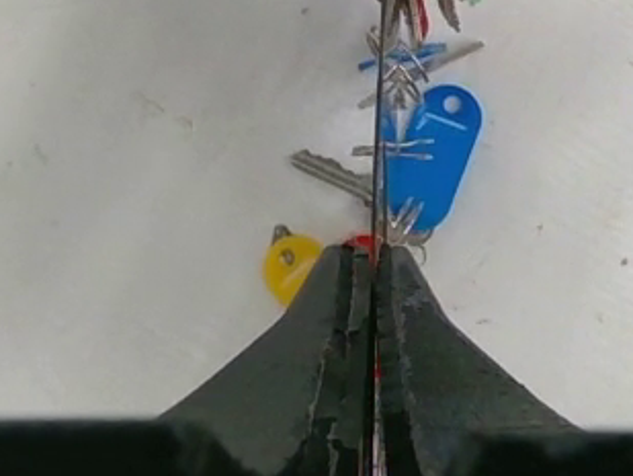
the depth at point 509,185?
28.9 centimeters
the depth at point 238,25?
30.2 centimeters
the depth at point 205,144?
30.8 centimeters
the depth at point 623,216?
28.3 centimeters
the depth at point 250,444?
7.3 centimeters
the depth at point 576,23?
27.9 centimeters
